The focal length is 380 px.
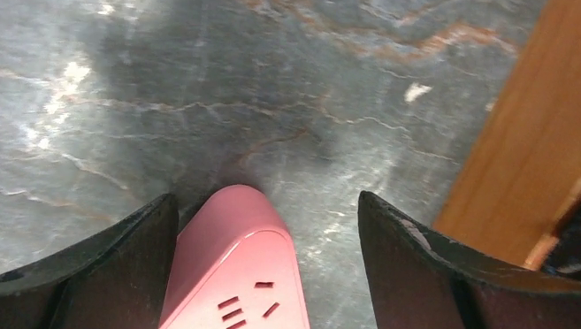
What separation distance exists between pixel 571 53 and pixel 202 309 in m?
0.16

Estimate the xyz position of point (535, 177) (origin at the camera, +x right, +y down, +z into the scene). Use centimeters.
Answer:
(9.0, 0.5, 14.5)

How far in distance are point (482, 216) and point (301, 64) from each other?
100 millimetres

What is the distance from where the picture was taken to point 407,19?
0.14 m

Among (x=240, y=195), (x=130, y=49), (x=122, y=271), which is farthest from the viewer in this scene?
(x=240, y=195)

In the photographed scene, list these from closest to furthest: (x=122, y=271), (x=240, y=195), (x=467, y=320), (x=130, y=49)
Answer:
(x=467, y=320)
(x=122, y=271)
(x=130, y=49)
(x=240, y=195)

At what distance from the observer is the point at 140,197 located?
145 millimetres

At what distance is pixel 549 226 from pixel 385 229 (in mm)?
67

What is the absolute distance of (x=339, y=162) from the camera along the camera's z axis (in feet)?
0.53

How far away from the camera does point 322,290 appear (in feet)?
0.64

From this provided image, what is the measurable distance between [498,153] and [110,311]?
15.3 centimetres

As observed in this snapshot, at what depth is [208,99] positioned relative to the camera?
0.14 m

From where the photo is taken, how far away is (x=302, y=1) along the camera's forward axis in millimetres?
127

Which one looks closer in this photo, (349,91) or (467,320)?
(467,320)

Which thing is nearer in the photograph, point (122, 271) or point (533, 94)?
point (122, 271)

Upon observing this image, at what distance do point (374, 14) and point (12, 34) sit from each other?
118mm

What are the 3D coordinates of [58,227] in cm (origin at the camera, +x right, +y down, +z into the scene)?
(-8.9, 2.4, 14.3)

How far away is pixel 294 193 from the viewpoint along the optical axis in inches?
6.39

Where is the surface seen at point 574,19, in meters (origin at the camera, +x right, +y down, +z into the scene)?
(0.102, -0.052, 0.140)

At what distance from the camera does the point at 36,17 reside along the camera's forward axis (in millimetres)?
109

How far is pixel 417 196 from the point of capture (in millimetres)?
181

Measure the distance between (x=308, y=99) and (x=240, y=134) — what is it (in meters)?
0.03

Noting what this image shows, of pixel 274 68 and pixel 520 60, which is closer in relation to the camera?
pixel 274 68
